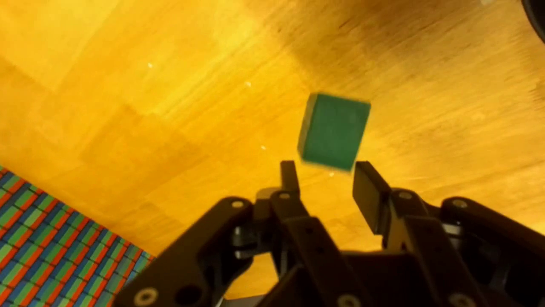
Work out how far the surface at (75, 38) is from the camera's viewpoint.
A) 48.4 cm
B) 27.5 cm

B

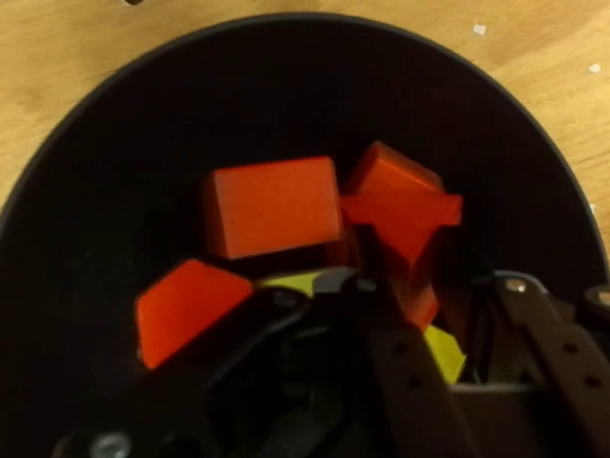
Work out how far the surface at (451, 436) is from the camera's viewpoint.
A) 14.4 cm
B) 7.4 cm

B

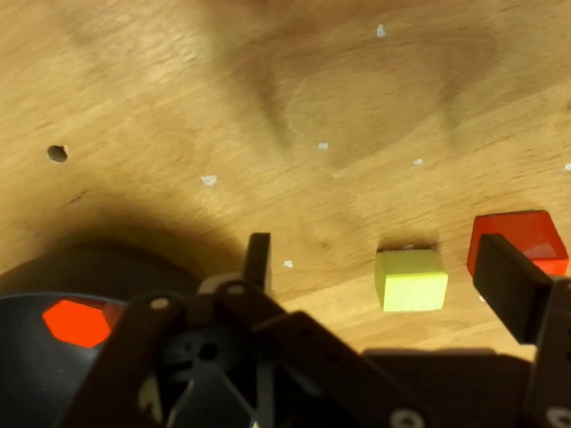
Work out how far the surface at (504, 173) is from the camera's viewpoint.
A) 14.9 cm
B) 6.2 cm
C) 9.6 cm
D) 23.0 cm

D

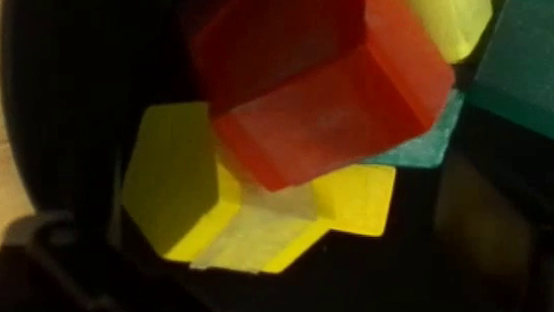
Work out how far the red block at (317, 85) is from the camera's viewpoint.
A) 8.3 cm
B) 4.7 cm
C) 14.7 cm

C

